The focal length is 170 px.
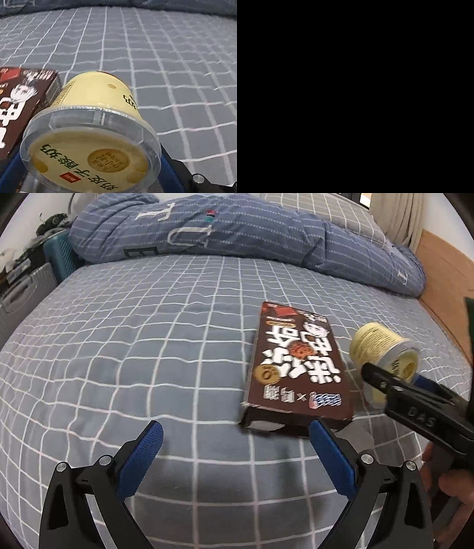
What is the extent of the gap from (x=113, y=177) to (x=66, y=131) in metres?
0.045

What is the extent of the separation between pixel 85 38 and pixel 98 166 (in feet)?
1.048

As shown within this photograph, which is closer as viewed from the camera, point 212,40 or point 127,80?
point 127,80

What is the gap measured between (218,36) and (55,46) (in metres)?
0.440

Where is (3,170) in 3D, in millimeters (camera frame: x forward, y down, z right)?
(68, 40, -60)

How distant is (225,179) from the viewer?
136 millimetres

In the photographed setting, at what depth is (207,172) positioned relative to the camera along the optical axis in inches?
5.64

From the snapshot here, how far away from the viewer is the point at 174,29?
0.415 meters

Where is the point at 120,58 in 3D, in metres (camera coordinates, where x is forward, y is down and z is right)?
(0.289, -0.066, 0.004)

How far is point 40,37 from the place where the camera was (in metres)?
0.364

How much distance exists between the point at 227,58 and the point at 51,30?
1.432ft

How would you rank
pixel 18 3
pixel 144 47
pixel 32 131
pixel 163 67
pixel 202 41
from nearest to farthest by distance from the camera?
pixel 32 131 → pixel 163 67 → pixel 144 47 → pixel 202 41 → pixel 18 3

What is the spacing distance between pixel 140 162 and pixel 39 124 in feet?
0.187

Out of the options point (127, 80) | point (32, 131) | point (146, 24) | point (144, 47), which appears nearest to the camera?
point (32, 131)

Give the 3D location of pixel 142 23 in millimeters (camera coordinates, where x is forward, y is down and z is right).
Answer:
(431, -198, 72)

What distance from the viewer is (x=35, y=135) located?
75 mm

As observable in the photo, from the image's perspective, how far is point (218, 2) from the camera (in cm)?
49.9

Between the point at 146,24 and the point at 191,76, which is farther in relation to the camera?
the point at 146,24

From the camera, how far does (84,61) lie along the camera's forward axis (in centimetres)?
28.1

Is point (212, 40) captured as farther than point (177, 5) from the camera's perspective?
No

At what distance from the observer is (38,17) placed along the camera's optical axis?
1.592ft

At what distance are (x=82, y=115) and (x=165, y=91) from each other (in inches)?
6.91

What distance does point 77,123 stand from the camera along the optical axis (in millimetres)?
73
